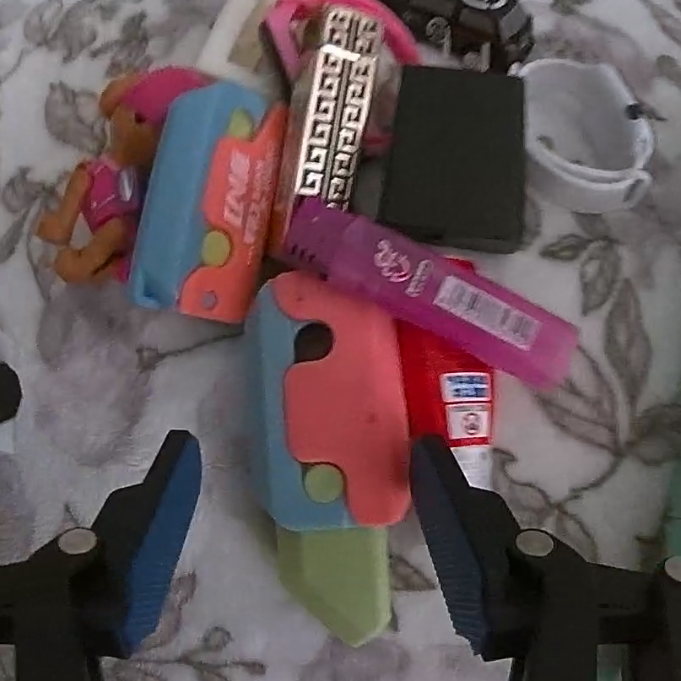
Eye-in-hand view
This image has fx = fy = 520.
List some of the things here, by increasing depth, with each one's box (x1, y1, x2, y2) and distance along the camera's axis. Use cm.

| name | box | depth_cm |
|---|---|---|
| purple lighter | [283, 198, 578, 389] | 12.5 |
| black square box | [378, 67, 526, 253] | 13.4 |
| gold patterned lighter | [270, 4, 383, 255] | 14.1 |
| brown toy figurine | [36, 67, 210, 283] | 15.8 |
| white wristband | [516, 59, 655, 213] | 16.7 |

